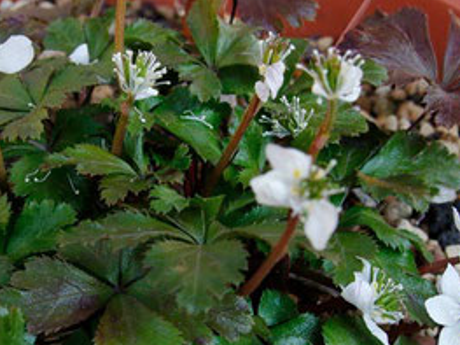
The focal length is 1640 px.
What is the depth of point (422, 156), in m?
0.256
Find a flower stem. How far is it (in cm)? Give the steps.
Location: (292, 218)
Opposite edges: (249, 295), (334, 100)
Apparent size = sqrt((334 - 249)**2 + (295 - 100)**2) = 213 px
Actual size ~ 2.9 cm
Depth = focal length * actual size / apparent size = 1640 * 2.9 / 213 = 22.3 cm
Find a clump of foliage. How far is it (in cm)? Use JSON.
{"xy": [142, 251], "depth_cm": 23.5}
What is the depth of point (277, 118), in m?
0.255
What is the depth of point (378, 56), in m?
0.259
